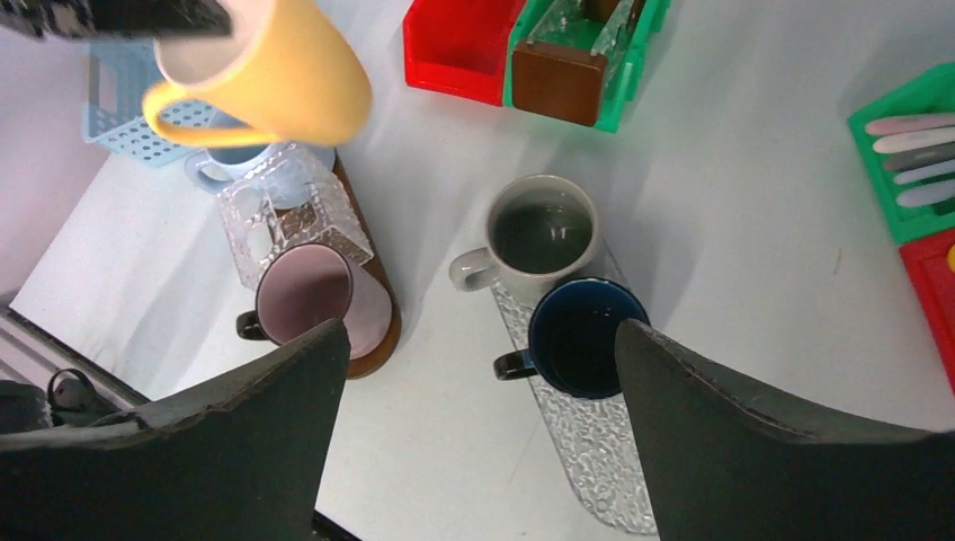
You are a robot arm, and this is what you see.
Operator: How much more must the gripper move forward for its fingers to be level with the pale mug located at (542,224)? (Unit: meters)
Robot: The pale mug located at (542,224): 0.25m.
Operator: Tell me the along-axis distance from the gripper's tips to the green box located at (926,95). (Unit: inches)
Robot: It's 11in.
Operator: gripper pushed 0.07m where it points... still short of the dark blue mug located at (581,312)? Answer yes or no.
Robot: yes
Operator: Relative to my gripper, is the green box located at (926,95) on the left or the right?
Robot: Right!
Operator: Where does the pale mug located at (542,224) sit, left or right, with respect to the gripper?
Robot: Going by the photo, right.
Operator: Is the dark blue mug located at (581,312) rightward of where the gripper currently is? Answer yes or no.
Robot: yes
